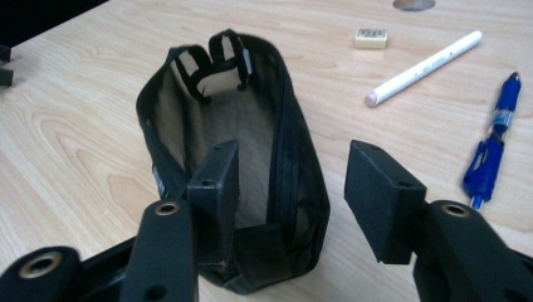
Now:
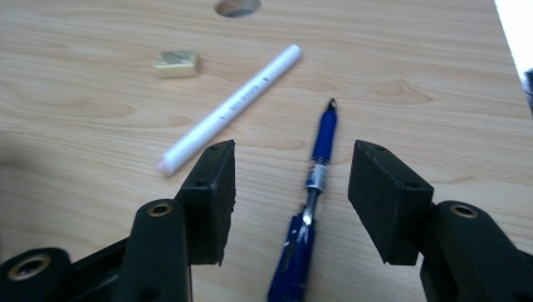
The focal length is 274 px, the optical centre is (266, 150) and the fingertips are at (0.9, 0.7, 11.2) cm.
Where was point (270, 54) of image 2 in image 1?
[448, 39]
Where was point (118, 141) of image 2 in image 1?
[330, 82]
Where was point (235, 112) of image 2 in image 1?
[424, 73]
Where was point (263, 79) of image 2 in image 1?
[449, 54]
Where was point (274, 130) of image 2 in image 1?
[457, 90]
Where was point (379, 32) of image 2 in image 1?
out of view
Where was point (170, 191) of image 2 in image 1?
[373, 115]
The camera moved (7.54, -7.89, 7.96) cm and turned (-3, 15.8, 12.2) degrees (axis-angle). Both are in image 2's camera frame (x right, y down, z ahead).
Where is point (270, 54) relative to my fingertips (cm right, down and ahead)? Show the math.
In image 1: (448, 39)
Lens distortion: small
Corrected for the turn = (448, 39) rotated by (3, -15.8, -12.2) degrees = (332, 11)
Parallax in x = 332 - 270 = 62 px
Pixels from centre = 332 - 266 = 66 px
Depth = (focal length * move right - pixels from centre * move ahead) / parallax = (274 * 7.54 - 66 * 7.96) / 62 = (2065.96 - 525.36) / 62 = 1540.6 / 62 = 24.8 cm
Right of the camera = (x - centre x) * depth / focal length = (270 - 266) * 24.8 / 274 = 0.4 cm
Down from the camera = (y - centre y) * depth / focal length = (54 - 150) * 24.8 / 274 = -8.7 cm
Offset = (right, down, depth) - fingertips = (0.4, -8.7, 24.8) - (0.9, 0.7, 11.2) = (-0.5, -9.4, 13.6) cm
Would closing now pinch that exact spot? no
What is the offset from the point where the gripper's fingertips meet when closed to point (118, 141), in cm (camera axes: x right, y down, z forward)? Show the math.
In image 1: (330, 82)
Lens distortion: small
Corrected for the turn = (330, 82) rotated by (3, -15.8, -12.2) degrees = (237, 64)
Parallax in x = 237 - 118 = 119 px
Pixels from centre = 237 - 266 = -29 px
Depth = (focal length * move right - pixels from centre * move ahead) / parallax = (274 * 7.54 - (-29) * 7.96) / 119 = (2065.96 - (-230.84)) / 119 = 2296.8 / 119 = 19.3 cm
Right of the camera = (x - centre x) * depth / focal length = (118 - 266) * 19.3 / 274 = -10.4 cm
Down from the camera = (y - centre y) * depth / focal length = (141 - 150) * 19.3 / 274 = -0.6 cm
Offset = (right, down, depth) - fingertips = (-10.4, -0.6, 19.3) - (0.9, 0.7, 11.2) = (-11.3, -1.3, 8.1) cm
Would closing now pinch that exact spot? no
